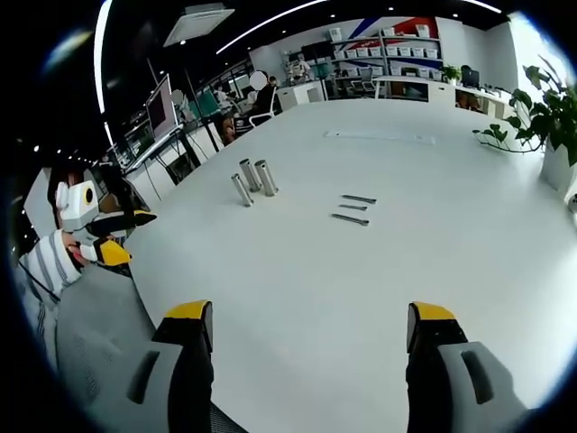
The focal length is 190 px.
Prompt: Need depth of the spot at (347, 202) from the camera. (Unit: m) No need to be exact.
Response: 0.28 m

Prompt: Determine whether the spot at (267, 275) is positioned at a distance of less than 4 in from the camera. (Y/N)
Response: N

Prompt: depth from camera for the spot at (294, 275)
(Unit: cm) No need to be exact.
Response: 21 cm

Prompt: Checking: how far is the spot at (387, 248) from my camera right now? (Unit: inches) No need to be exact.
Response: 8 in

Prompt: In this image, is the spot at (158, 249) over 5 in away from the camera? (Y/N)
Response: Y

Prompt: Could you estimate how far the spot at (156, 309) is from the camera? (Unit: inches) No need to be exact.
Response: 8 in

